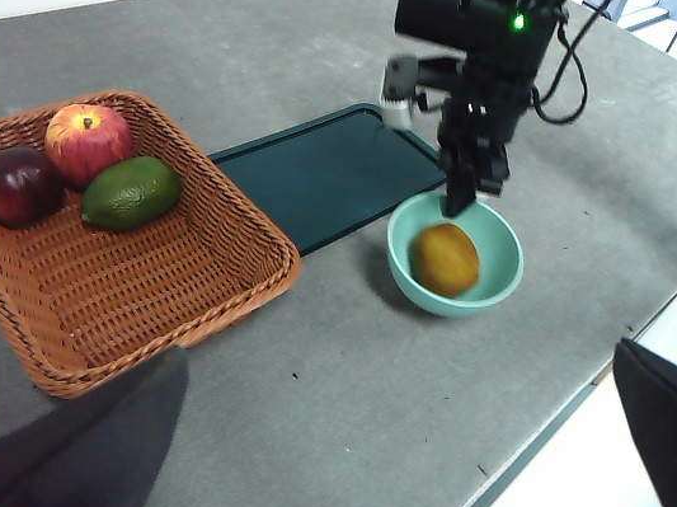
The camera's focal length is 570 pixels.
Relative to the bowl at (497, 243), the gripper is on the left.
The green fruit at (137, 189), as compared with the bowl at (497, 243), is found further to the left in the image.
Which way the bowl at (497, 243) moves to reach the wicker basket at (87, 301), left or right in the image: left.
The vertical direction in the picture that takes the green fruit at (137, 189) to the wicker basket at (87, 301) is down.
